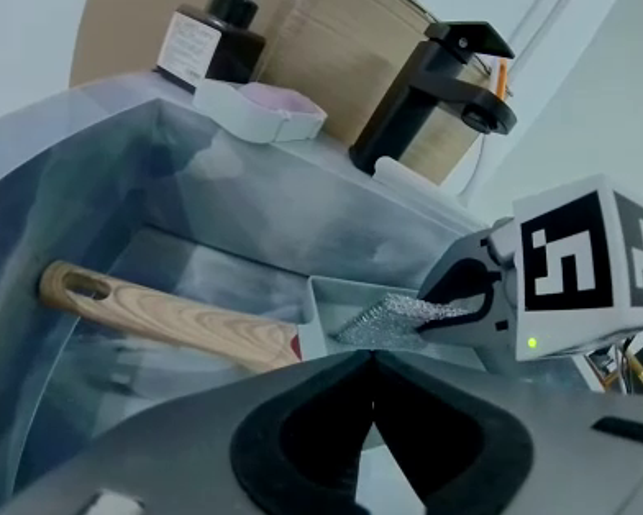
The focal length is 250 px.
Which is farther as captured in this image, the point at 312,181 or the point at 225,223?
the point at 225,223

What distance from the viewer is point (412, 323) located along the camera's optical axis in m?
0.216

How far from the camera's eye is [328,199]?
22.5cm

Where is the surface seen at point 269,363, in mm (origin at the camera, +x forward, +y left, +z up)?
(156, 34, -68)

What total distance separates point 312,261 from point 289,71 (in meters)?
0.234

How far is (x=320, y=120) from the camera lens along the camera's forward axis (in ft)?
0.761

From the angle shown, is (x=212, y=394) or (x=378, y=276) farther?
(x=378, y=276)

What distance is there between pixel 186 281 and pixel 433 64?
0.306m

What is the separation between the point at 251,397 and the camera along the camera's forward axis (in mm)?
73

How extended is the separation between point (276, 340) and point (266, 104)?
0.172 metres

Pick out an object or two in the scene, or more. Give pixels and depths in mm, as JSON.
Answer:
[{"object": "black faucet", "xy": [435, 97], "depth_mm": 149}, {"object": "small white dish", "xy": [263, 112], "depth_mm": 160}, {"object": "soap dispenser", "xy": [217, 35], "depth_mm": 151}]

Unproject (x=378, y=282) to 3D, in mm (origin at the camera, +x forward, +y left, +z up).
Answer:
(308, -71, -33)

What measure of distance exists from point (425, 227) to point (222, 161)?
8.33 inches

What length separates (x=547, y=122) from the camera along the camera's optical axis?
286 mm

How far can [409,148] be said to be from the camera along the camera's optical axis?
0.320 meters

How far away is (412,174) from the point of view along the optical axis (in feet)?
0.776

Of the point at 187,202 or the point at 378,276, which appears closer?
the point at 187,202

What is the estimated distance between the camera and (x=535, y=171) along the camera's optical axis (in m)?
0.354
